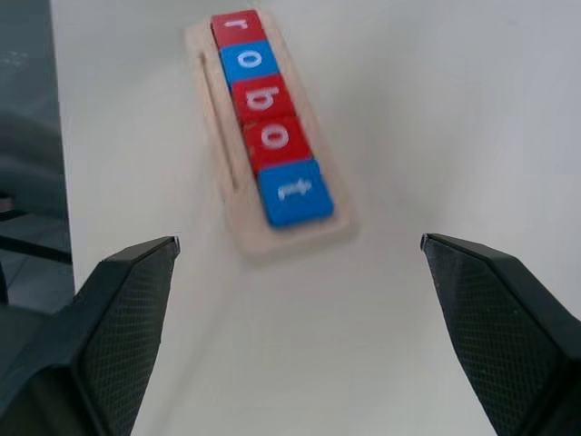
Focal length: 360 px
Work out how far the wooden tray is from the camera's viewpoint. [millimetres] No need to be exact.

188 millimetres

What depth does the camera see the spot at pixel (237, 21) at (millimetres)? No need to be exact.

248 millimetres

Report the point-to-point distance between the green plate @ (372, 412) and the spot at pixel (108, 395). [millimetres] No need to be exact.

no green plate in view

